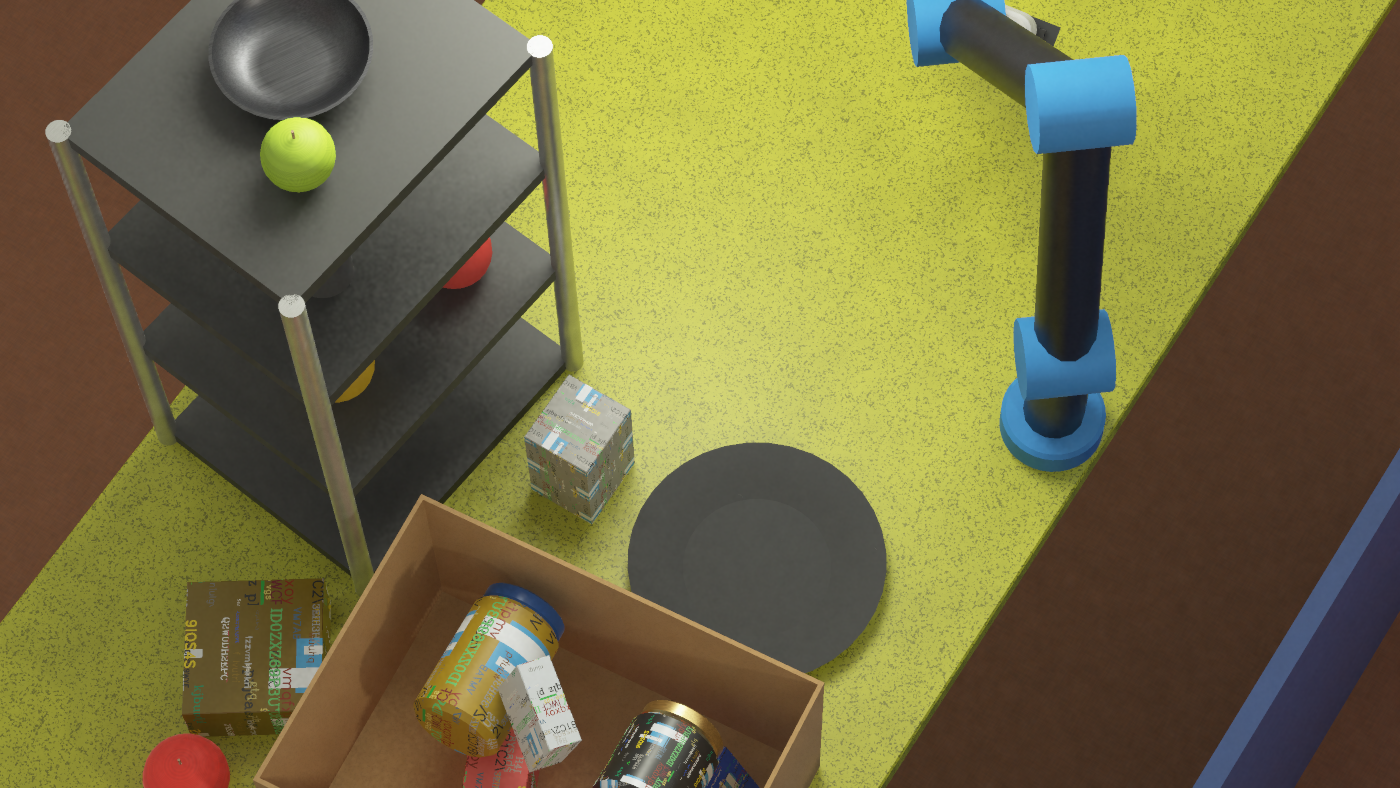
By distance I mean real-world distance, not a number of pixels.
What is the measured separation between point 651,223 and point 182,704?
68.2 centimetres

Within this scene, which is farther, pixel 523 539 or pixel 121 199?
pixel 121 199

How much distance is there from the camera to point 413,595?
319.5cm

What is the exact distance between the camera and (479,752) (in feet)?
10.123

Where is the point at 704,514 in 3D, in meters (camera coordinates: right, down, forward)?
(0.004, 0.115, 3.314)

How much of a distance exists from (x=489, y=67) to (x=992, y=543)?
2.502 ft

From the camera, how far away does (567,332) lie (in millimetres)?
3309

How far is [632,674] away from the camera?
10.587 feet

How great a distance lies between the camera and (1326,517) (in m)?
4.324

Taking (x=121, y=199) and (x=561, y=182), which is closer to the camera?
(x=561, y=182)

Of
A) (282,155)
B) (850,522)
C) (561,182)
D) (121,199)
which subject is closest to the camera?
(282,155)

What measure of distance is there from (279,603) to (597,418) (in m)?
0.341

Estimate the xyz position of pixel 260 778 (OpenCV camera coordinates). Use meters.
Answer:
(-0.378, 0.331, 2.979)

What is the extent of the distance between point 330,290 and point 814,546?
1.937 feet

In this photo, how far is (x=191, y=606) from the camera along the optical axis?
321.8 centimetres

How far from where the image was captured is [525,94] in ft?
11.551

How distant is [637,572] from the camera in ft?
10.743
